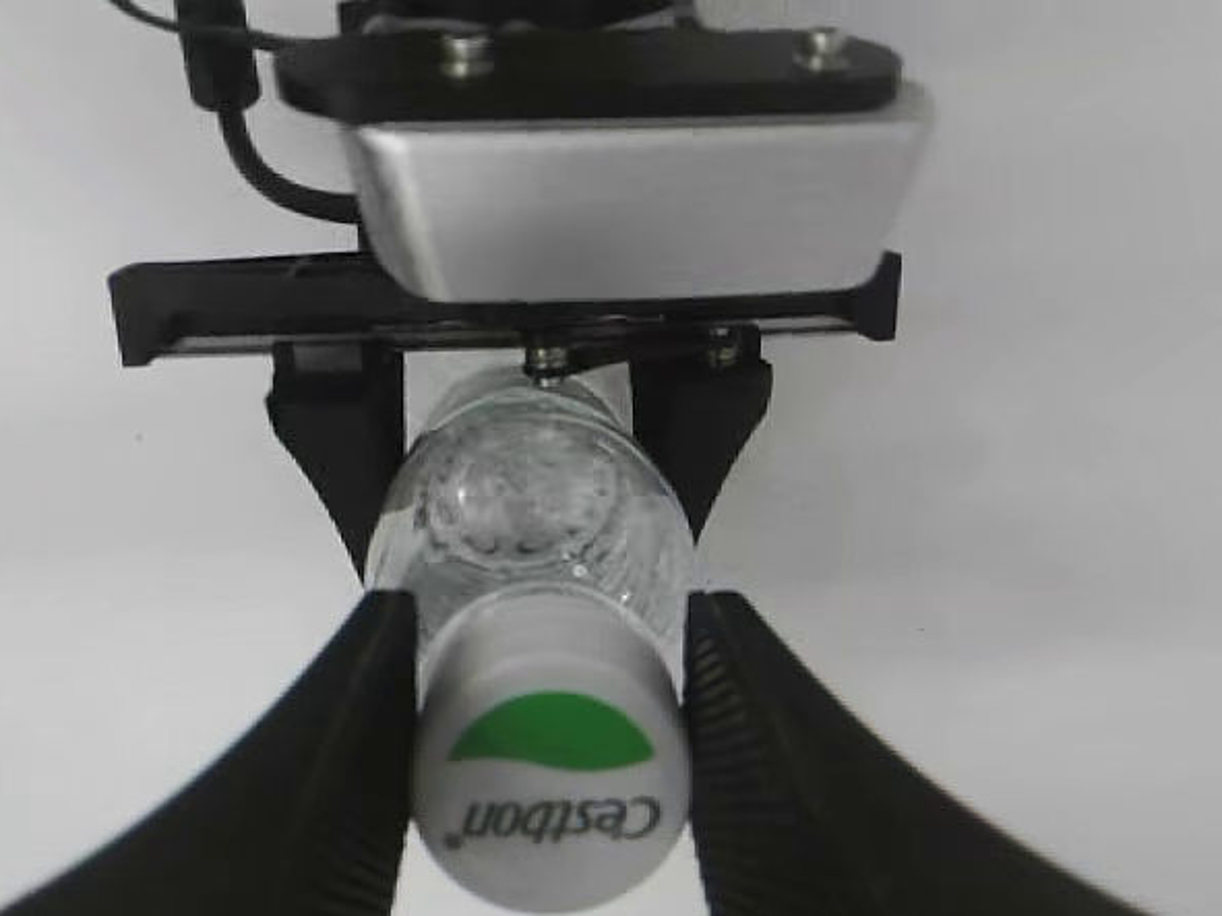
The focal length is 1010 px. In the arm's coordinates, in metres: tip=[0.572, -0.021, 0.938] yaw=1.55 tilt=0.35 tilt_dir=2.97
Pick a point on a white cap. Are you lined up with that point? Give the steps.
White cap: pixel (553, 797)
Spot straight below the gripper: (556, 670)
Gap right in the picture ≈ -0.002 m
Gap up in the picture ≈ -0.006 m
Picture right, in the arm's axes = (cos(yaw), sin(yaw)) = (cos(1.55), sin(1.55)) = (0.021, 1.000)
Picture up, in the arm's axes = (-sin(yaw), cos(yaw)) = (-1.000, 0.021)
Move = gap right × picture right + gap up × picture up = -0.002 × (0.021, 1.000) + (-0.006) × (-1.000, 0.021) = (0.006, -0.002) m
New position = tip + move = (0.572, -0.021) + (0.006, -0.002) = (0.578, -0.023) m
Distance to move = √(0.006² + (-0.002)²) = 0.006 m
Lined up (within 0.02 m)? 0.006 < 0.02, so yes
